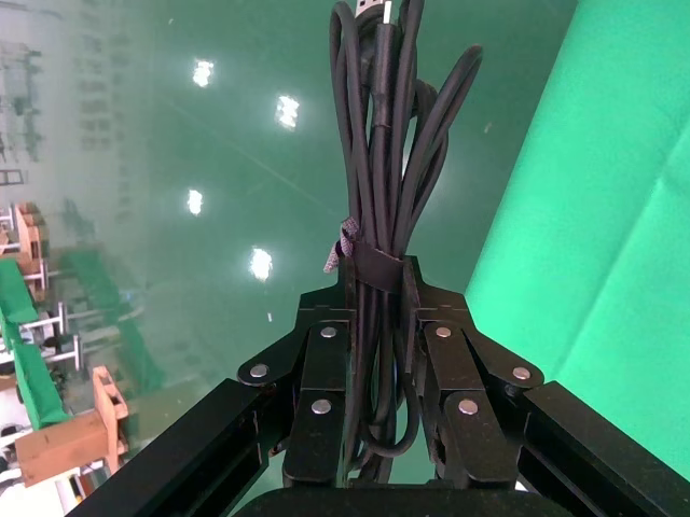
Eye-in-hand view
**camera to the spot at pixel column 616, row 168 distance pls
Tell me briefly.**
Looks like 15.1 in.

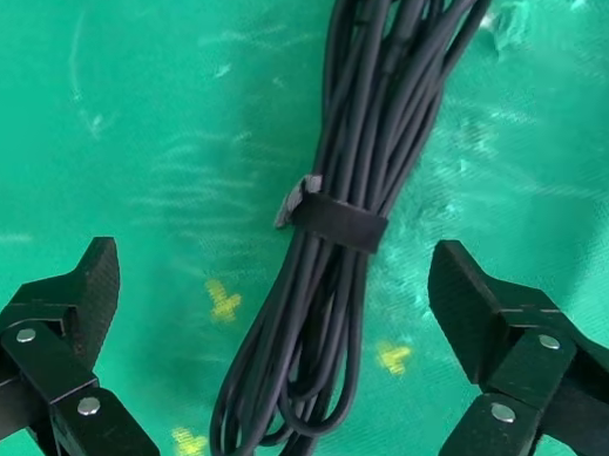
**camera to the black strap at pixel column 331, row 216 distance pls
Tell me briefly.**
Looks like 5.9 in.

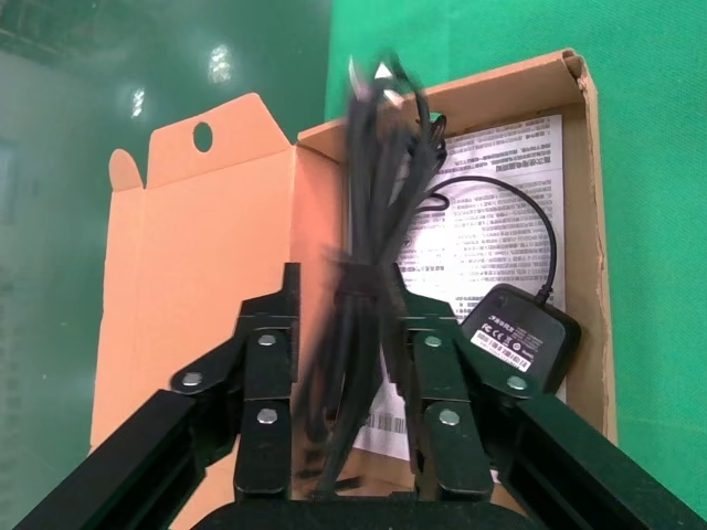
**camera to the spot at pixel column 470, row 122 distance pls
Tell me briefly.**
Looks like 11.2 in.

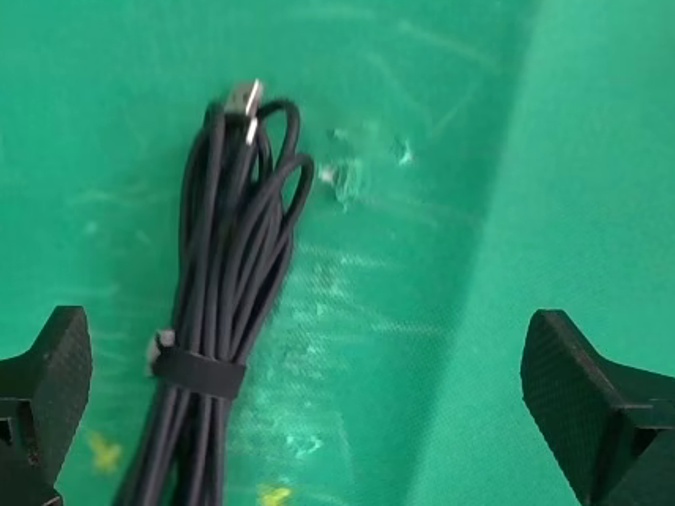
**camera to the spot at pixel column 431, row 457 distance pls
Tell me briefly.**
Looks like 9.5 in.

